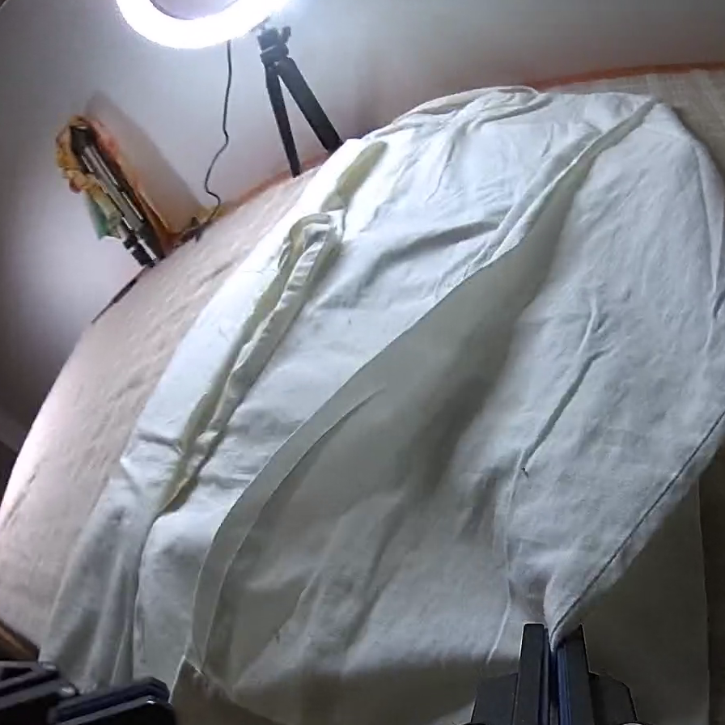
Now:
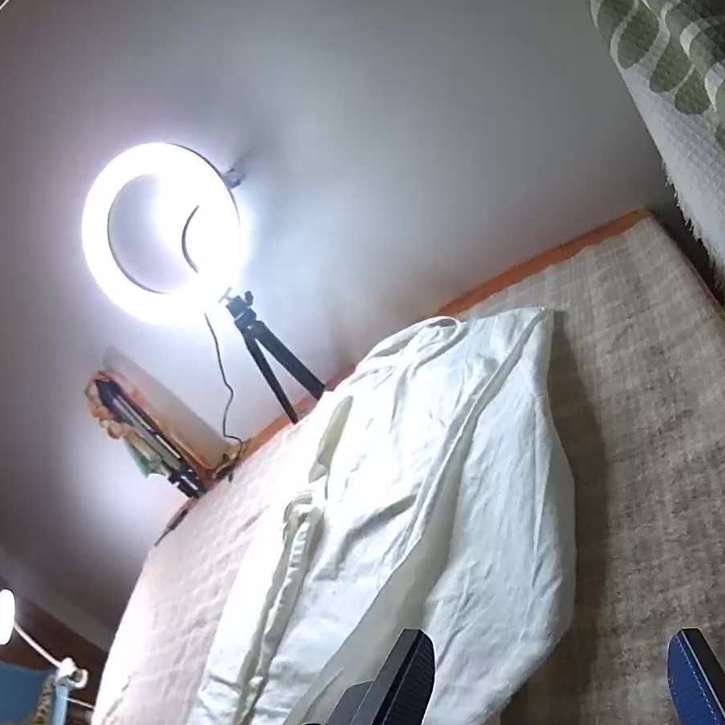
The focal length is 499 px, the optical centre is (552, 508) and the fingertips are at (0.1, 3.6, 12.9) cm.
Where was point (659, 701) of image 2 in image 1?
out of view
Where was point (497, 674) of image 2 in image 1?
[680, 420]
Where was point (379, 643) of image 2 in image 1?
[437, 371]
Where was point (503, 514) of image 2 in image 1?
[651, 239]
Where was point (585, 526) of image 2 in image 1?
out of view
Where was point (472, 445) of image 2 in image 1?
[589, 177]
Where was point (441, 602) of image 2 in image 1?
[553, 321]
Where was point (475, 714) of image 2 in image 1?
[660, 476]
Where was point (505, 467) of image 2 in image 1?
[652, 197]
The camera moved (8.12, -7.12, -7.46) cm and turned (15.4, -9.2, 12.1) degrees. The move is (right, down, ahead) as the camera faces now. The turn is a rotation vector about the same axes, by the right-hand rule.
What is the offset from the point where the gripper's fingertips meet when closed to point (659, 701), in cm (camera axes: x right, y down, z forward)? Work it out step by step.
Match in image 1: out of view, so can't triangulate
Depth by eye ≈ 18.3 cm
Right of the camera ≈ 4.2 cm
Down from the camera ≈ 7.6 cm
From the fingertips = (right, down, depth) − fingertips = (4.2, 7.6, 18.3) − (0.1, 3.6, 12.9) = (4.1, 4.0, 5.4) cm
Is that point where the fingertips would close? no
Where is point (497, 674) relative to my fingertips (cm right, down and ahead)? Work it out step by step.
Match in image 1: (680, 420)
Lens distortion: small
Without the rotation = (680, 420) rotated by (-15.4, 9.2, -12.1) degrees = (758, 519)
Disparity in x = 758 − 497 = 261 px
Pixels from centre = 758 − 552 = 206 px
Depth = (focal length × move right − pixels from centre × move ahead) / disparity = (499 × 8.12 − 206 × (-7.46)) / 261 = (4051.88 − (-1536.76)) / 261 = 5588.64 / 261 = 21.4 cm
Right of the camera ≈ -2.5 cm
Down from the camera ≈ 7.4 cm
From the fingertips = (right, down, depth) − fingertips = (-2.5, 7.4, 21.4) − (0.1, 3.6, 12.9) = (-2.6, 3.8, 8.5) cm
Is that point where the fingertips would close? no
